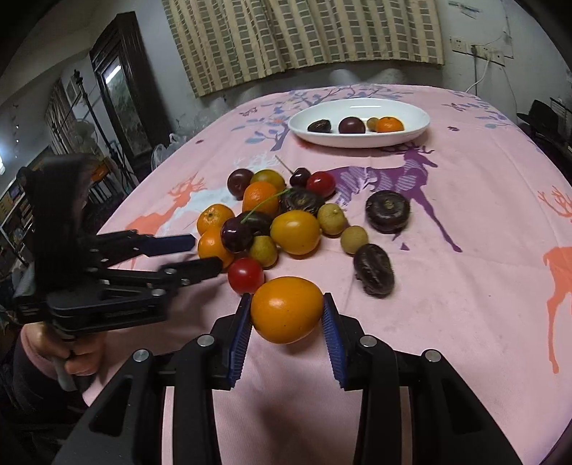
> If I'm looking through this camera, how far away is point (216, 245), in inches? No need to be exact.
7 in.
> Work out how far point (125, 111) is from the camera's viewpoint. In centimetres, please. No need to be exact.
121 cm.
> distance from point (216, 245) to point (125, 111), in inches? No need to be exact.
73 in.
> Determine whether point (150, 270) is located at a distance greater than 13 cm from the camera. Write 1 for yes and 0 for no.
1
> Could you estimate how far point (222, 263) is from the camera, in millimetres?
180 mm.
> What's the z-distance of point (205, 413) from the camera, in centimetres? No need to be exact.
4 cm.
